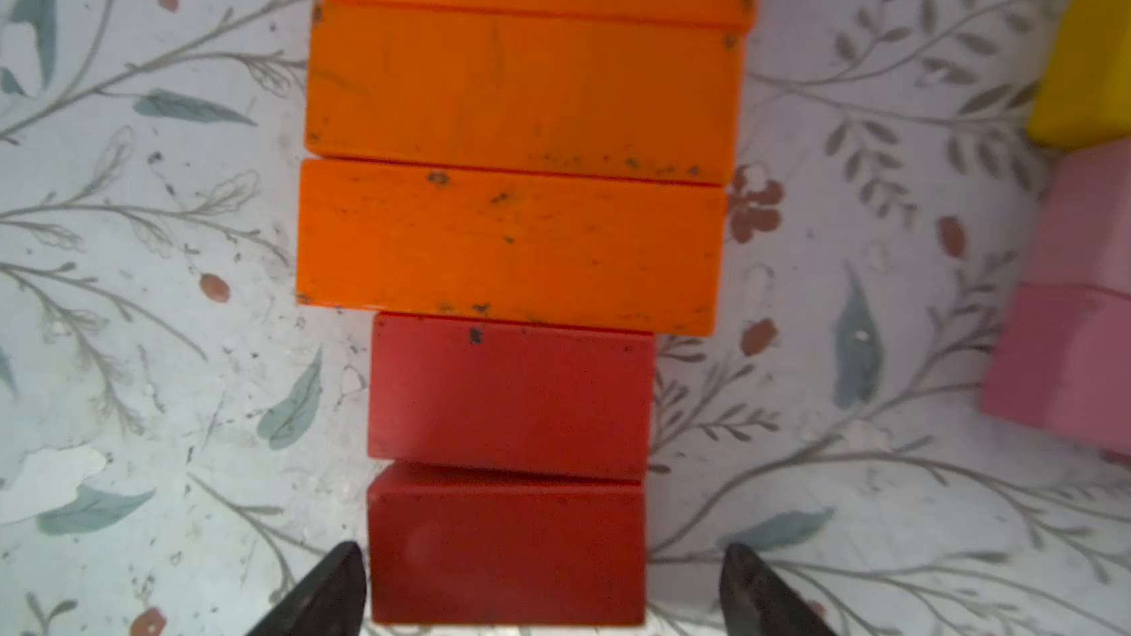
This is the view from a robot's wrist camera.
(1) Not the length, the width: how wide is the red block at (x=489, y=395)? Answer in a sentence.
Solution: It's about 2.9 cm across.
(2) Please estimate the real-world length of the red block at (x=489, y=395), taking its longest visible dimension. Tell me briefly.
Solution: Somewhere around 6.0 cm.
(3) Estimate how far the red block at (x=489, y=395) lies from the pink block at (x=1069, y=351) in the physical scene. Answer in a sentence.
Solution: I get 12.0 cm.
